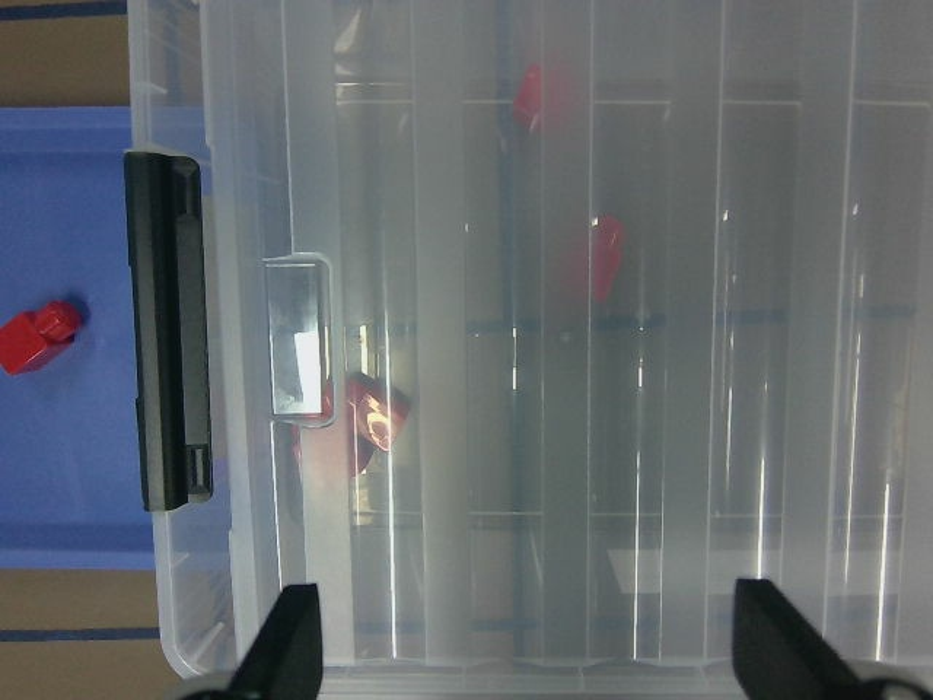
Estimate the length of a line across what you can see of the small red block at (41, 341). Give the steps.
Physical size ≈ 3.8 cm
Edges: (21, 312), (53, 358)
Size in the image = sqrt((53 - 21)^2 + (358 - 312)^2) = 56 px
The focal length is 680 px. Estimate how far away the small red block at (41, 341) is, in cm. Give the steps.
Depth = focal length * physical size / size in the image = 680 * 3.8 / 56 = 46.1 cm
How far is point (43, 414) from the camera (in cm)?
51.5
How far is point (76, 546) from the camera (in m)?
0.51
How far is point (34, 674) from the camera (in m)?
0.54
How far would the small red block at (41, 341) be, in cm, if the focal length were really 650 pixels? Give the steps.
Depth = focal length * physical size / size in the image = 650 * 3.8 / 56 = 44.1 cm
